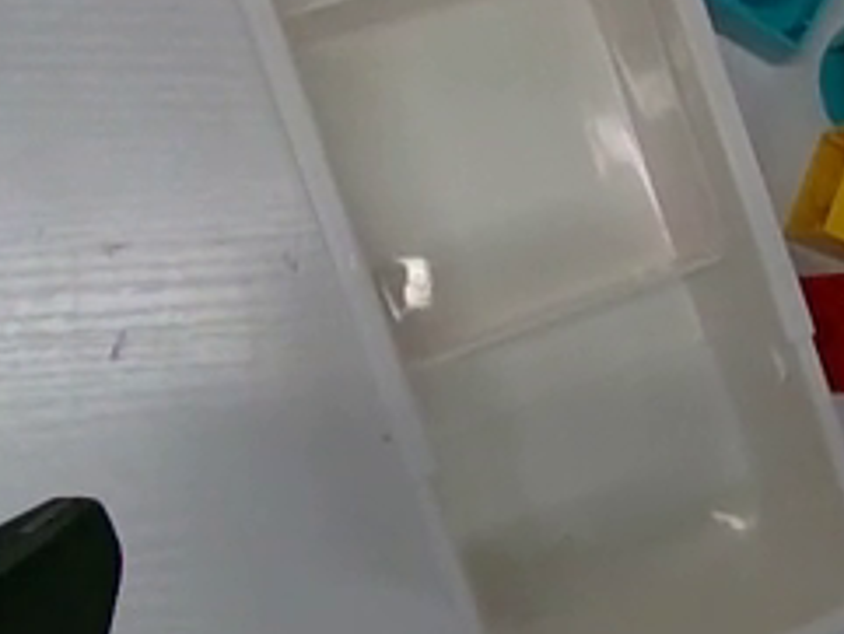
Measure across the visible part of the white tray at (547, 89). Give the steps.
True size: about 9.6 cm
Edges: (306, 175), (709, 33)
Size in pixels = sqrt((709 - 306)^2 + (175 - 33)^2) = 427 px
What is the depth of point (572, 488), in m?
0.373
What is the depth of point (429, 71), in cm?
35.7
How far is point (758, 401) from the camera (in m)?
0.369
